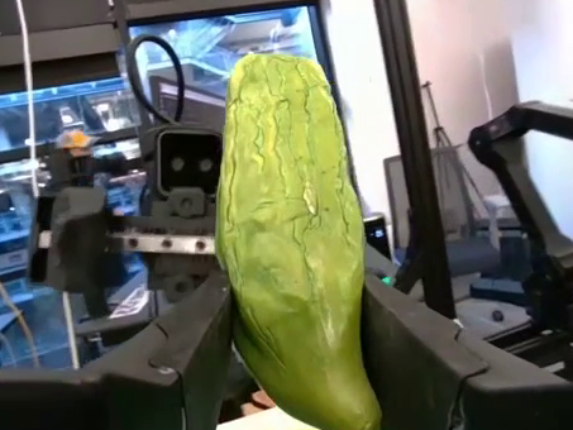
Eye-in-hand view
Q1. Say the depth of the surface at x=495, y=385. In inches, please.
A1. 2.1 in from the camera.

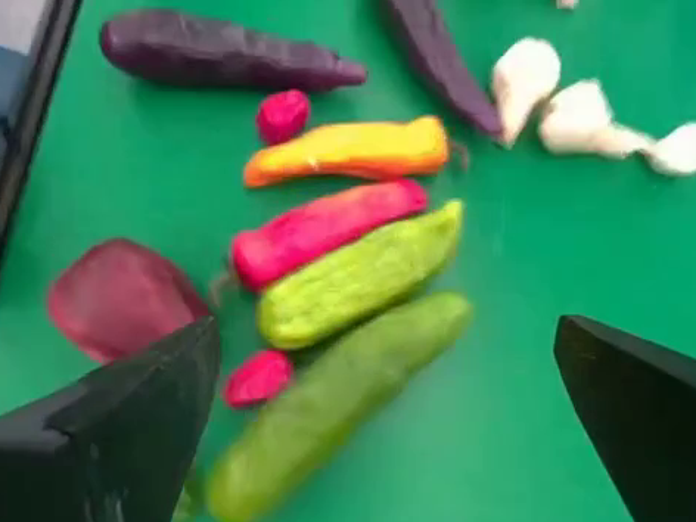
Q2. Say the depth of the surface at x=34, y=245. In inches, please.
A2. 10.9 in from the camera.

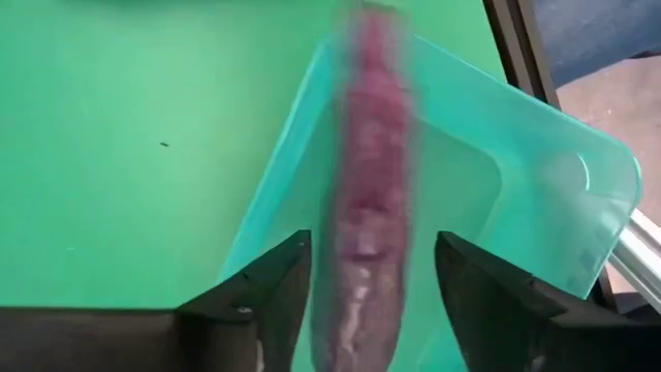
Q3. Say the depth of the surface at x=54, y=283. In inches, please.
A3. 6.7 in from the camera.

